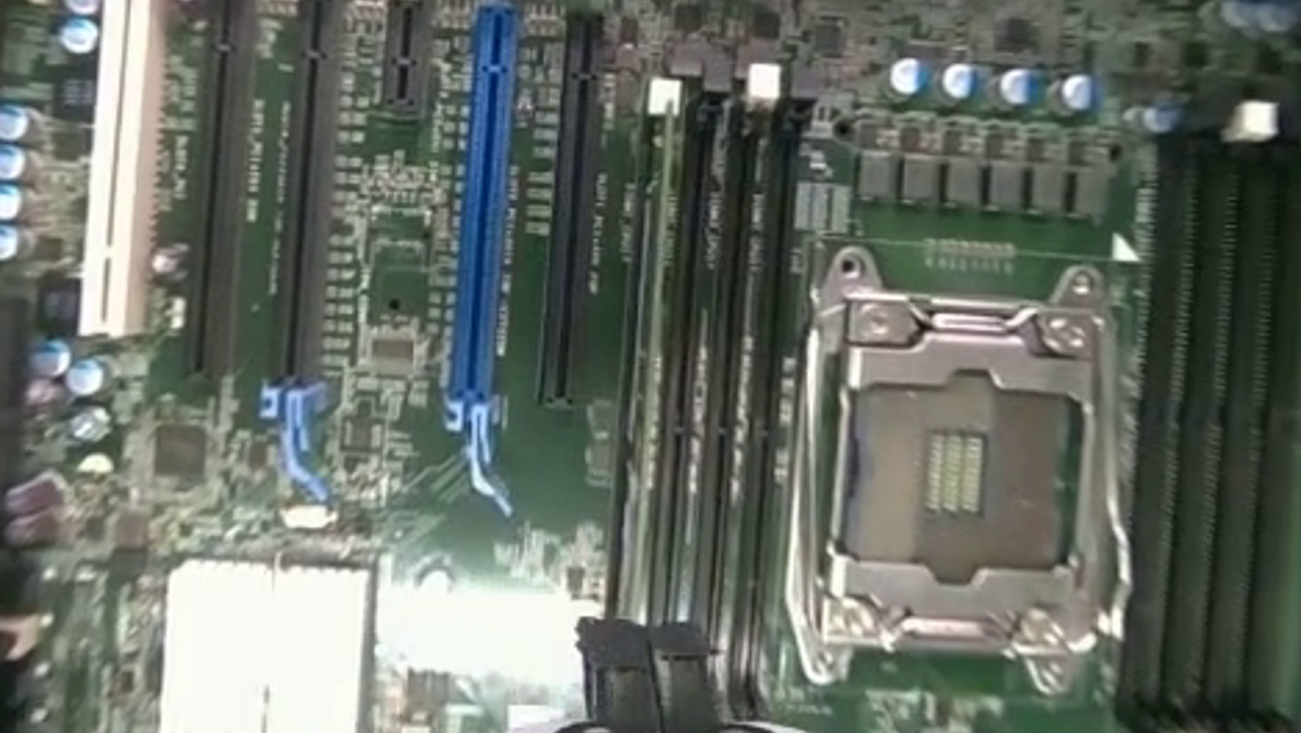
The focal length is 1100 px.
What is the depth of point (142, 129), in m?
0.245
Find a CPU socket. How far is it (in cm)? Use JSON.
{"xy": [955, 459], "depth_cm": 26.0}
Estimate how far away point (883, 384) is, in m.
0.257
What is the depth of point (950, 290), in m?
0.262
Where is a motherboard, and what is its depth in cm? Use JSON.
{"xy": [780, 245], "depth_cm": 25.7}
